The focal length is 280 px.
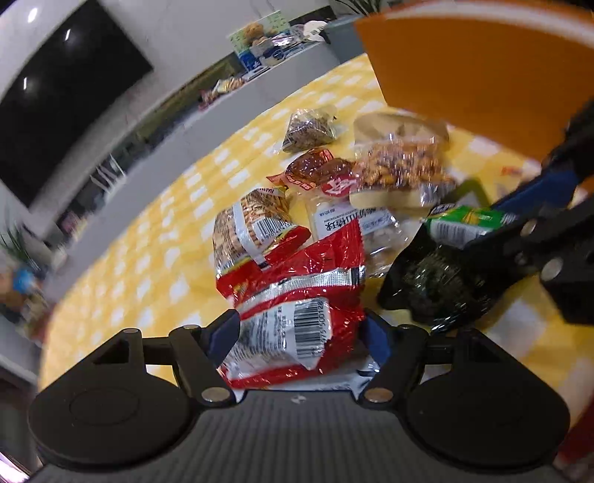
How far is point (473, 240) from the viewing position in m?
0.104

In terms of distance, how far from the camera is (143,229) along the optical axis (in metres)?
0.424

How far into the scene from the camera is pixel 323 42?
1.242 metres

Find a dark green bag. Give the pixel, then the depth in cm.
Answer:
(438, 286), 12.7 cm

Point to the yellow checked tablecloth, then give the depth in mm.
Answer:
[156, 268], 325 mm

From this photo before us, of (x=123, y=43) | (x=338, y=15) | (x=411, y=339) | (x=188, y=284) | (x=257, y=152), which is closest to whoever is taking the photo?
(x=411, y=339)

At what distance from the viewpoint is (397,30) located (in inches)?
7.31

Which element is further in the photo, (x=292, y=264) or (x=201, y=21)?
(x=201, y=21)

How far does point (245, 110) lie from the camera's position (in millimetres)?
1341

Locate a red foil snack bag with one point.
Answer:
(297,297)

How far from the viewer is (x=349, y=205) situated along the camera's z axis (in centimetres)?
20.1

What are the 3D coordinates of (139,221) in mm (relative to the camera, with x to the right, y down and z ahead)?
(-297, -50, 459)

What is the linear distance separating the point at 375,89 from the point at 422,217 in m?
0.264

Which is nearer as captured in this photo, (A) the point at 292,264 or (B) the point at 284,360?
(B) the point at 284,360

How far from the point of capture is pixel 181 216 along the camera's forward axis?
1.223ft

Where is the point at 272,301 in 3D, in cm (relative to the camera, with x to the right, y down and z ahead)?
(-1.4, 3.0, 15.3)

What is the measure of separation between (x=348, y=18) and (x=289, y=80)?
1.646 ft

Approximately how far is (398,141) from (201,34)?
1.624 metres

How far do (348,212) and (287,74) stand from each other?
1.432m

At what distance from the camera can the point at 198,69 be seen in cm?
130.7
